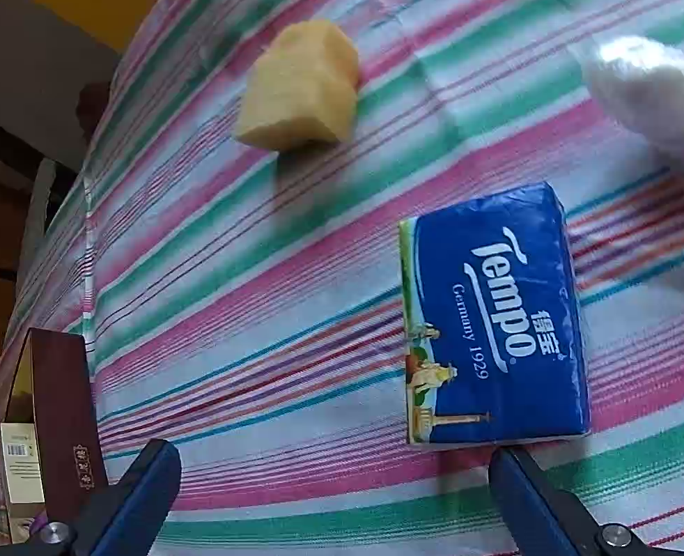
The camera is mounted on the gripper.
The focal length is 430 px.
Q: What depth would a depth sensor at the camera report for the blue tissue pack at pixel (x=495, y=318), in metres?
A: approx. 0.109 m
Q: Depth-wise, the spot at (x=83, y=143) or the spot at (x=477, y=94): which comes first?
A: the spot at (x=477, y=94)
Q: the camera and the spot at (x=646, y=134) less than 0.07 m apart? Reply YES or NO.
A: NO
Q: How far apart, point to point, are the spot at (x=271, y=225) and the blue tissue pack at pixel (x=495, y=318), in metres?
A: approx. 0.140 m
Q: Which object has the greater depth, the spot at (x=482, y=41) or the spot at (x=599, y=335)?
A: the spot at (x=482, y=41)
